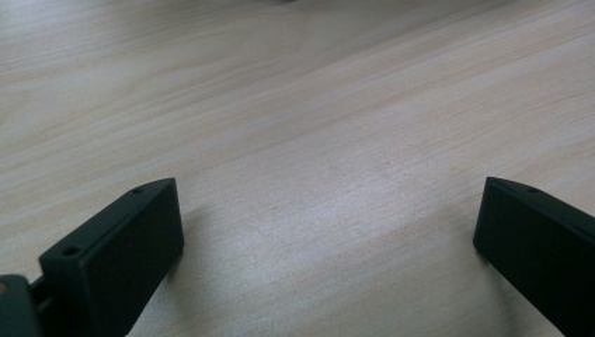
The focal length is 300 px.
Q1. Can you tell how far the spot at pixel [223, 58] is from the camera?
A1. Depth: 158 millimetres.

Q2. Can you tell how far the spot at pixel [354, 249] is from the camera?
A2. Depth: 111 millimetres.

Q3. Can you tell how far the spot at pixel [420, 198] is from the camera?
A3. Depth: 122 millimetres.

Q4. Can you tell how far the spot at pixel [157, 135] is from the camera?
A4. Depth: 135 millimetres.

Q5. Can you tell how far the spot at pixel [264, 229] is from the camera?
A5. Depth: 115 millimetres.

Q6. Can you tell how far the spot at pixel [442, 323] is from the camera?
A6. Depth: 101 millimetres.

